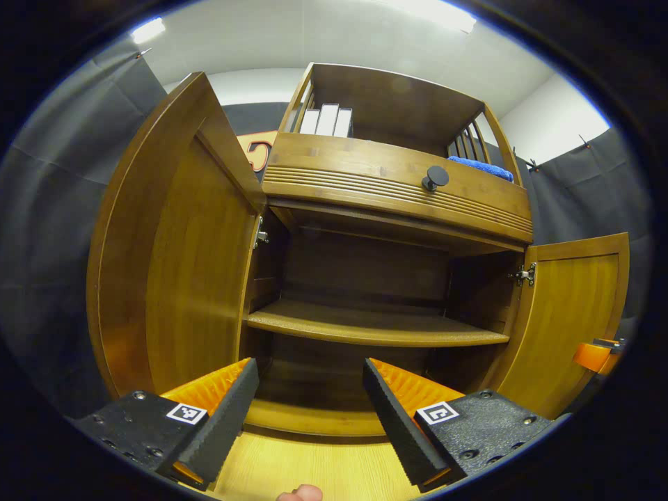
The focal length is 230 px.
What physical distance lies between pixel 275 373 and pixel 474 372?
0.610 m

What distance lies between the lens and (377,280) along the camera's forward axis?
656mm

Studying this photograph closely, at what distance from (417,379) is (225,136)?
23.1 centimetres

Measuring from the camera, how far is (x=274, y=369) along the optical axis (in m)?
0.625

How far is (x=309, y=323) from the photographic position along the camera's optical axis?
1.243 feet

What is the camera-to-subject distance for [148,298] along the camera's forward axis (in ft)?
0.304

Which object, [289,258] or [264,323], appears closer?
[264,323]

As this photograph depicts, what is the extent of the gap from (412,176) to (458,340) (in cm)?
35.3

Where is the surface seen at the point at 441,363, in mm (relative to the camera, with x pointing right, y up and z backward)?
(371, -423, -593)

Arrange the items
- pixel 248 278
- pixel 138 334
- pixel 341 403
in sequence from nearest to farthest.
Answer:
pixel 138 334 < pixel 248 278 < pixel 341 403

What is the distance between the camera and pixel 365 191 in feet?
1.110

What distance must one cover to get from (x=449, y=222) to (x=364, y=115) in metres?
0.639

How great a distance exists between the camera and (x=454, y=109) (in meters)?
0.537

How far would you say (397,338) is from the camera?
34.8cm

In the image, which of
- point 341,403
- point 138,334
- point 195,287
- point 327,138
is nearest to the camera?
point 138,334

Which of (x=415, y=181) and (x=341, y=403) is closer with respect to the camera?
(x=415, y=181)

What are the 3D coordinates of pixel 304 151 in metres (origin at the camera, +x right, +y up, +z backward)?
(-0.048, 0.198, -0.352)

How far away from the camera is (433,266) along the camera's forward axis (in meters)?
0.669

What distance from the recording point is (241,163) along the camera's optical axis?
0.194 meters

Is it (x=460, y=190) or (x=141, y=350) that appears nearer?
(x=141, y=350)

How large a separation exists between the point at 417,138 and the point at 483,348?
864 mm

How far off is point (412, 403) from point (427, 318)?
0.574m

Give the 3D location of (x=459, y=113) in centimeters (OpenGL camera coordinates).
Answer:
(45.8, 54.3, -54.2)
